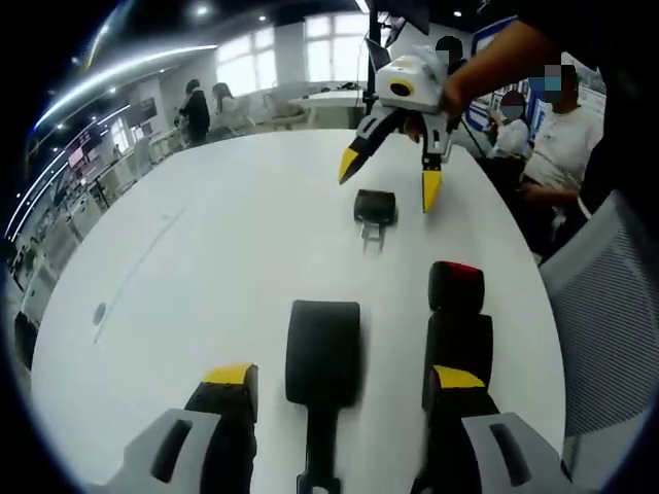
I need the actual distance from the spot at pixel (x=379, y=319) to the spot at pixel (x=390, y=308), not the on-screen one. Answer: 1.5 cm
Checking: how far is the spot at pixel (x=281, y=90) from my camera right now? Answer: 320.1 cm
Find the distance between the spot at pixel (x=507, y=344) and the camera. Answer: 14.6 cm
Please estimate how far the spot at pixel (x=437, y=133) lies from the spot at pixel (x=223, y=361). Answer: 32.3 cm
The spot at pixel (x=464, y=164) or the spot at pixel (x=379, y=319): which one is farther away from the camera? Answer: the spot at pixel (x=464, y=164)
What depth would a depth sensor at the camera report for the spot at pixel (x=390, y=308)? Answer: 18.0 cm
What's the camera's distance to the spot at pixel (x=223, y=361)? Answer: 14.7 cm
depth from camera for the spot at pixel (x=437, y=133) Answer: 20.9 cm
